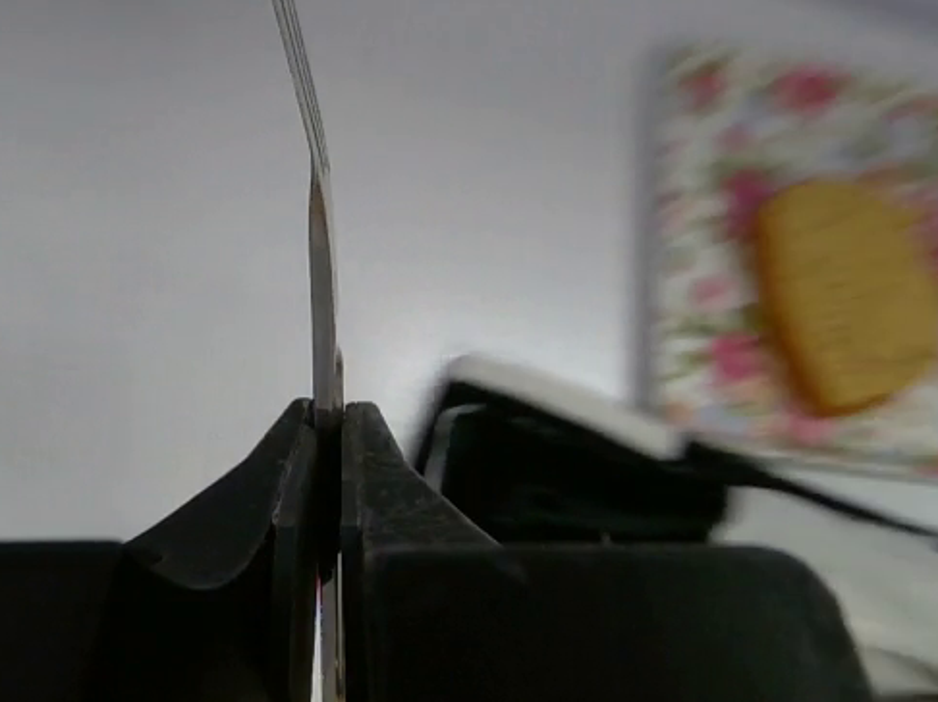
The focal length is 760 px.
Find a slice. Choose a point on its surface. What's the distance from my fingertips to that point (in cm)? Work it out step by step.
Where the fingertips would meet: at (332, 417), depth ≈ 14.9 cm
Slice: at (852, 296), depth ≈ 36.5 cm
Ahead = object depth - fingertip depth = 36.5 - 14.9 = 21.6 cm
Right of the fingertips ≈ 24.5 cm
Down from the fingertips ≈ -3.5 cm
Distance = sqrt(ahead^2 + right^2 + down^2) = sqrt(21.6^2 + 24.5^2 + (-3.5)^2) = 32.8 cm
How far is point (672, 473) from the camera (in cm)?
34.1
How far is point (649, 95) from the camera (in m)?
0.41
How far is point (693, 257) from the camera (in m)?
0.39
